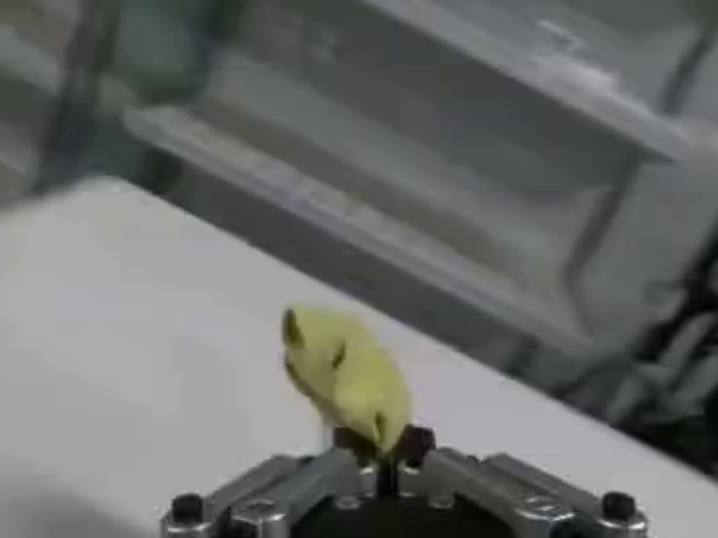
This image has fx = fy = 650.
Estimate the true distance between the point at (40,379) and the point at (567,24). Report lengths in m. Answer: About 1.3 m.
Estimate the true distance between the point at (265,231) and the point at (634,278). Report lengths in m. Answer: About 0.8 m.
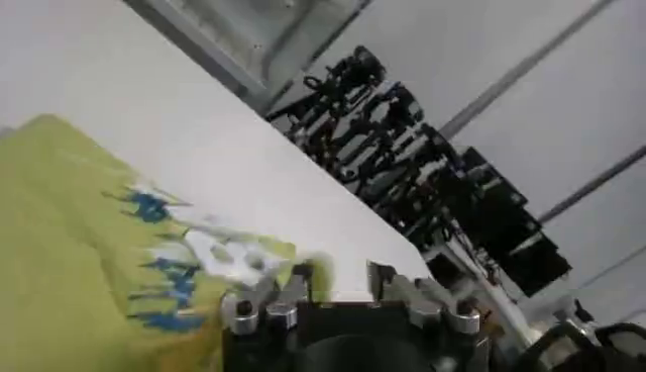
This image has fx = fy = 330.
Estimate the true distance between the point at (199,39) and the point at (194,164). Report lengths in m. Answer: About 0.7 m.
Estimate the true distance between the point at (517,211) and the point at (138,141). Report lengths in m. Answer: About 1.8 m.
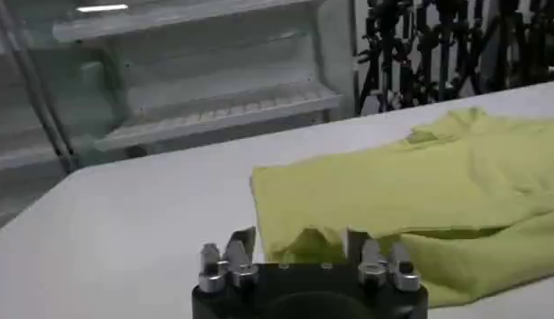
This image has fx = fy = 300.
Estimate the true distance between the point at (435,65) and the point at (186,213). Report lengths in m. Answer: About 1.2 m.
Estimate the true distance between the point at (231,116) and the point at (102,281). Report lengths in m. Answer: About 0.8 m.
